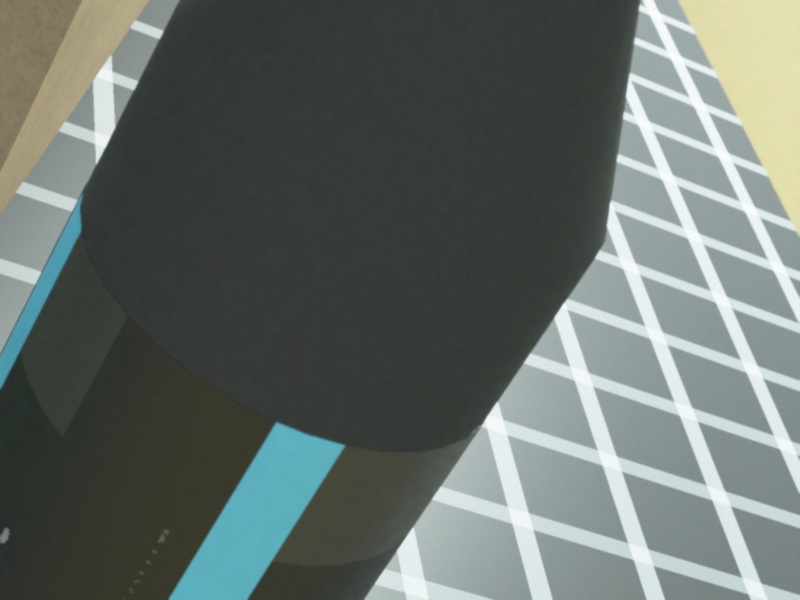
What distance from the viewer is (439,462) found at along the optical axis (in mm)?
320

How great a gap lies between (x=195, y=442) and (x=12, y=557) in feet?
0.145

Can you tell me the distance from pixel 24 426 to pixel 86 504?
0.69 inches

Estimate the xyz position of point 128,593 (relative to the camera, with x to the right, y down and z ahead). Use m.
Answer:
(-0.043, 0.046, 0.318)

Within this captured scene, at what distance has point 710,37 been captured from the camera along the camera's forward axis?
3528mm

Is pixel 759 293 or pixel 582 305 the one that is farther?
pixel 759 293

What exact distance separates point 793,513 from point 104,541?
0.399 meters

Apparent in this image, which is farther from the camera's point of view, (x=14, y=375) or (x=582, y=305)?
(x=582, y=305)

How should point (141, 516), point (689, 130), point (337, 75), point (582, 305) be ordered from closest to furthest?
point (337, 75)
point (141, 516)
point (582, 305)
point (689, 130)

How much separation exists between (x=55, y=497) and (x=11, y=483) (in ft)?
0.035

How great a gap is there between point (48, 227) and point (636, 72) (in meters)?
0.398

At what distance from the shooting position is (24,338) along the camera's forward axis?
12.82 inches

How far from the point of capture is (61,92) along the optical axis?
568 millimetres

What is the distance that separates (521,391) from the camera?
0.647 meters

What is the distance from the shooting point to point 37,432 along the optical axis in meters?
0.318

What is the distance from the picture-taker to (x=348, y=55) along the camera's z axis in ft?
0.918

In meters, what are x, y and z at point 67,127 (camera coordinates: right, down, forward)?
(-0.105, -0.055, 0.637)

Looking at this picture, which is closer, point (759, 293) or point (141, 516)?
point (141, 516)

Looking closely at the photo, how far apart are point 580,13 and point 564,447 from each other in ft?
1.187

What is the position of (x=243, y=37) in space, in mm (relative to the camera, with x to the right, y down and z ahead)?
(-22, -38, 288)

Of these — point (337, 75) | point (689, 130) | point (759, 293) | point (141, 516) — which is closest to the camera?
point (337, 75)

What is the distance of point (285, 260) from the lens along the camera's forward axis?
0.939 feet

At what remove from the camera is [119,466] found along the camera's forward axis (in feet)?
1.015
